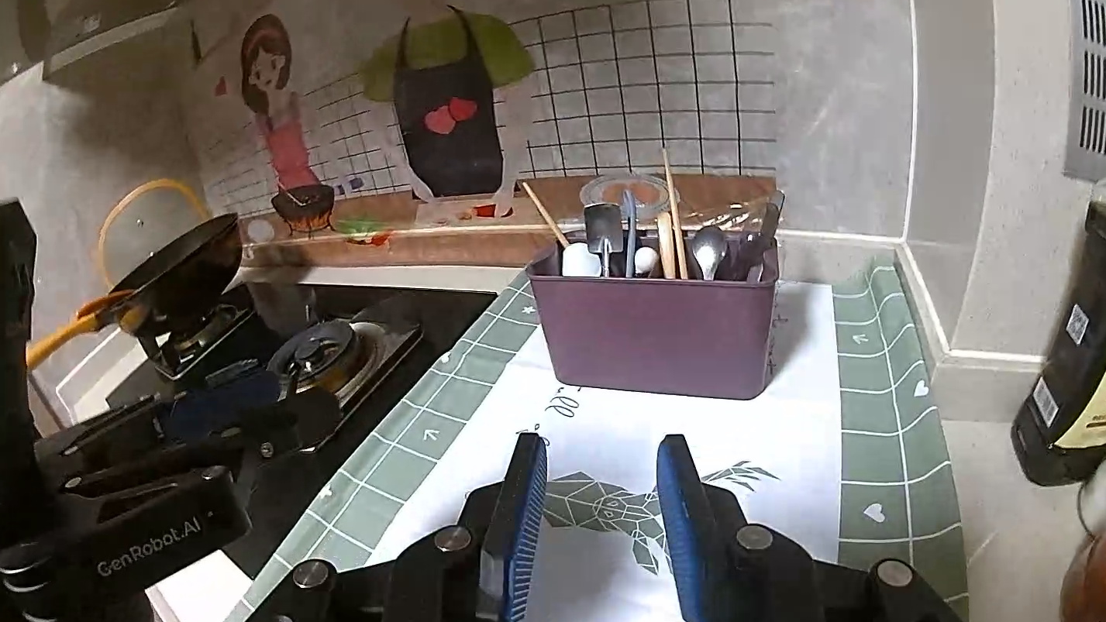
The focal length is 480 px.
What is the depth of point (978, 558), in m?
0.21
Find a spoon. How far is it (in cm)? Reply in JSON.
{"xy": [707, 242], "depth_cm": 38.3}
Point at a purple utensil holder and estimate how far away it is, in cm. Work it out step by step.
Pixel: (663, 336)
Edge pixels: (541, 324), (771, 320)
Span in the image = sqrt((771 - 541)**2 + (324 - 320)**2) = 230 px
True span ~ 17.9 cm
Distance = focal length * true span / span in the image = 480 * 17.9 / 230 = 37.4 cm
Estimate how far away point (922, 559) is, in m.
0.21
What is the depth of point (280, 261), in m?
0.84
